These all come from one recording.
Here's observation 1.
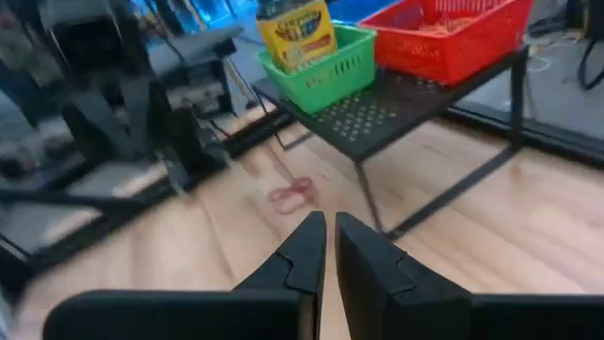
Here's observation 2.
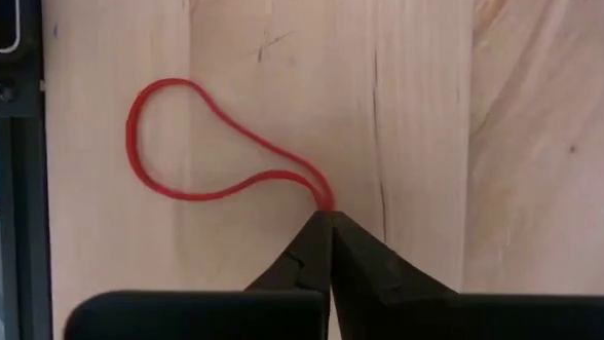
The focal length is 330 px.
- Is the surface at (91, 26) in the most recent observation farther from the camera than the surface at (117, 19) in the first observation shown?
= no
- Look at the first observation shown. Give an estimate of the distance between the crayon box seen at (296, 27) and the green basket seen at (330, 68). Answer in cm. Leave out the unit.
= 8.1
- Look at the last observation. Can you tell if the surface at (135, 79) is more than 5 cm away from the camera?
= yes
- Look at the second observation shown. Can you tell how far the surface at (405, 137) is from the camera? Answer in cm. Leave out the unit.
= 10.3
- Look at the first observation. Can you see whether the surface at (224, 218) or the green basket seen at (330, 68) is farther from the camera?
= surface at (224, 218)
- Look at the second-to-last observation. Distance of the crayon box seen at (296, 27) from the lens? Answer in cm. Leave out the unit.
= 39.1
